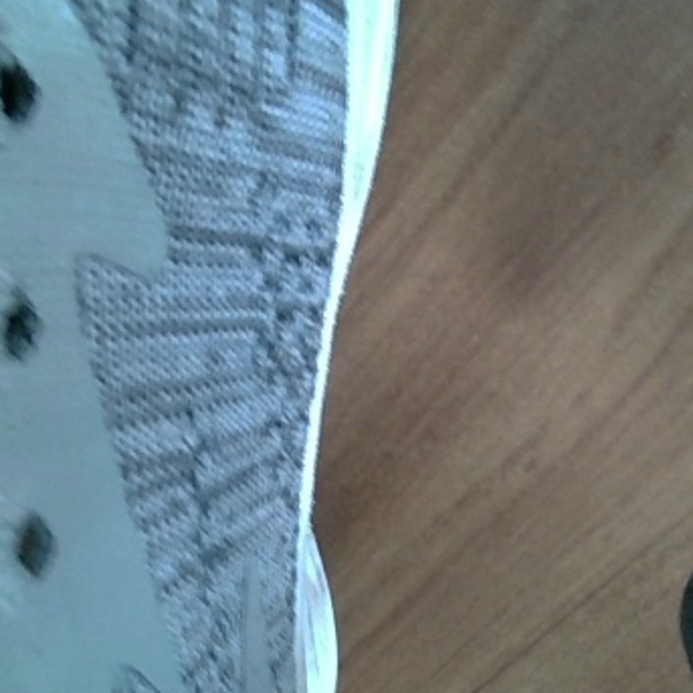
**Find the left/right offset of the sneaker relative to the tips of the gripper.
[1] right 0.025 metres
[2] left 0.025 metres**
[2]

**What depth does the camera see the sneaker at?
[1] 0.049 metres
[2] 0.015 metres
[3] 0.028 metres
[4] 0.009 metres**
[1]

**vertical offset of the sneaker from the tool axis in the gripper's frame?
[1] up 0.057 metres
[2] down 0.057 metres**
[1]

